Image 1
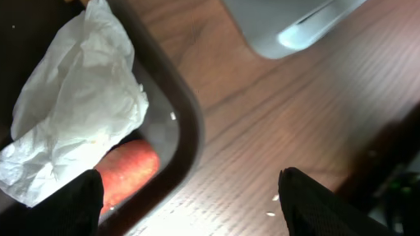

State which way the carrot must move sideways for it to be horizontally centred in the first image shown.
right

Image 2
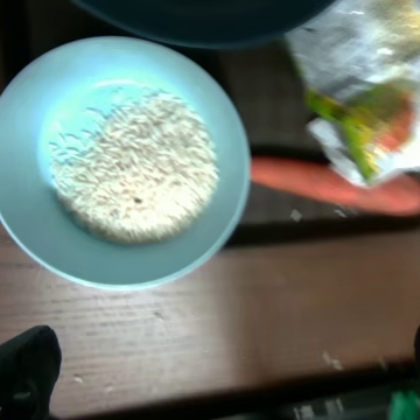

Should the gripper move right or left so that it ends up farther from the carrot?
left

